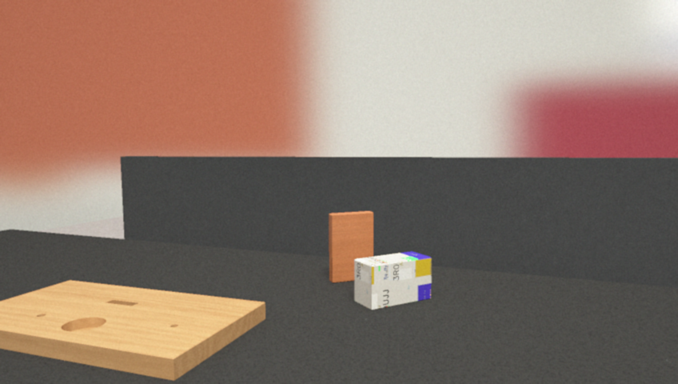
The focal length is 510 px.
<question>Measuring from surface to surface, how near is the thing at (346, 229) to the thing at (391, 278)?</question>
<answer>about 5 centimeters</answer>
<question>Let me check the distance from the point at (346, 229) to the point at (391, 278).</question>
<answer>about 9 centimeters</answer>
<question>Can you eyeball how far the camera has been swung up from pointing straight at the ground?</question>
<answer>about 85 degrees</answer>
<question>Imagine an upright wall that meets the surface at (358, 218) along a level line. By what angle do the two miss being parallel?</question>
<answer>about 0 degrees</answer>
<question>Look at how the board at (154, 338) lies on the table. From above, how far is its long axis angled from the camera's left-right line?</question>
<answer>about 20 degrees</answer>
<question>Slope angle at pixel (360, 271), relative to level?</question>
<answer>about 90 degrees</answer>
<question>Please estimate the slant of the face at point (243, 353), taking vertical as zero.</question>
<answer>about 90 degrees</answer>
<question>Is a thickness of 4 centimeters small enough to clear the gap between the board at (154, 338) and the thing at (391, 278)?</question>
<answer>yes</answer>
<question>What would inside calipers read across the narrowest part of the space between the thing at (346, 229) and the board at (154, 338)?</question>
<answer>about 11 centimeters</answer>
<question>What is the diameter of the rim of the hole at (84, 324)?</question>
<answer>about 3 centimeters</answer>
